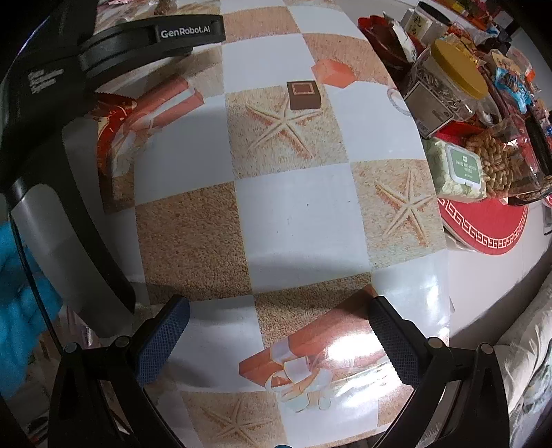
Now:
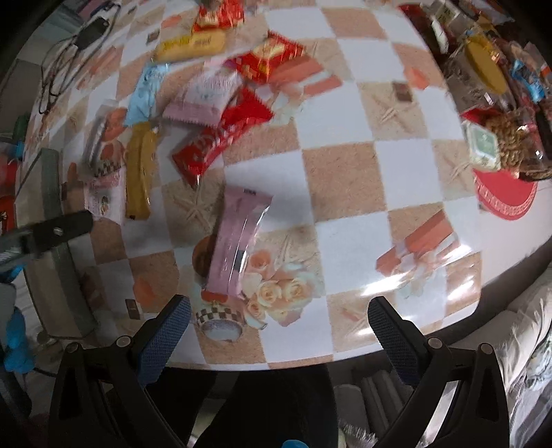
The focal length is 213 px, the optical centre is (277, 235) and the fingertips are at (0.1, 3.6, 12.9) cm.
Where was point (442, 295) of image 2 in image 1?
[371, 407]
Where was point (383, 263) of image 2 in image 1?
[250, 369]
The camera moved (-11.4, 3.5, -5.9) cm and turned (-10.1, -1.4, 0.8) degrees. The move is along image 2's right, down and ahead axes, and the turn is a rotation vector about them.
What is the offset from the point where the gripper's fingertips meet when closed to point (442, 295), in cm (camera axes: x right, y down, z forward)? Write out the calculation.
Same point in image 1: (371, 407)
Lens distortion: too large to triangulate
Estimated depth ~ 18.1 cm
Right of the camera ~ 18.8 cm
Down from the camera ~ 6.9 cm
From the fingertips = (right, down, depth) - fingertips = (18.8, 6.9, 18.1) - (0.1, 3.6, 12.9) = (18.7, 3.3, 5.2) cm
Would the fingertips close on that exact spot? no
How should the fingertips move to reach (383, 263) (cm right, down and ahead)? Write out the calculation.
Same point in image 1: (250, 369)
Lens distortion: too large to triangulate
Estimated depth ~ 18.2 cm
Right of the camera ~ 9.9 cm
Down from the camera ~ 2.7 cm
From the fingertips = (right, down, depth) - fingertips = (9.9, 2.7, 18.2) - (0.1, 3.6, 12.9) = (9.8, -0.9, 5.3) cm
Would the fingertips close on that exact spot? no
